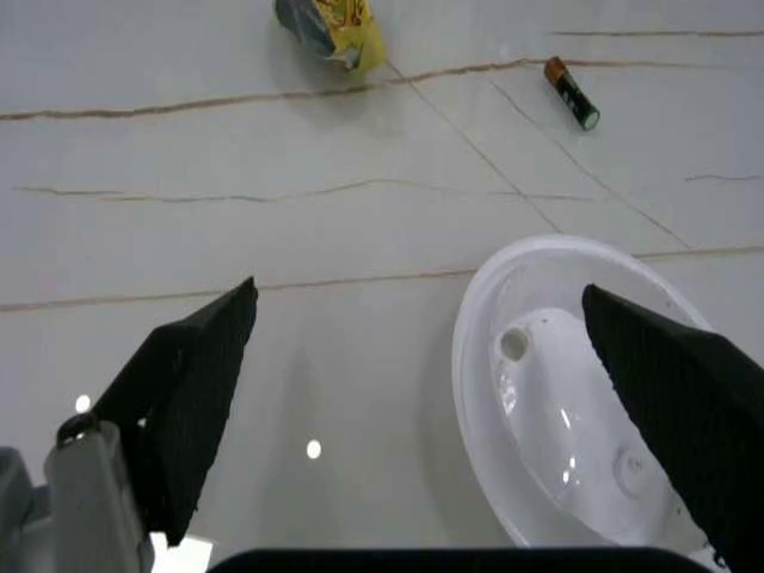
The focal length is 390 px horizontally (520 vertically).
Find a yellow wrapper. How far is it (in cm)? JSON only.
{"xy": [338, 30], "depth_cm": 18.0}
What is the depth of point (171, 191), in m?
0.177
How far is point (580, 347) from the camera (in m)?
0.147
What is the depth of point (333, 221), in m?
0.172
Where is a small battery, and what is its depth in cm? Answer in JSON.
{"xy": [587, 114], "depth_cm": 20.3}
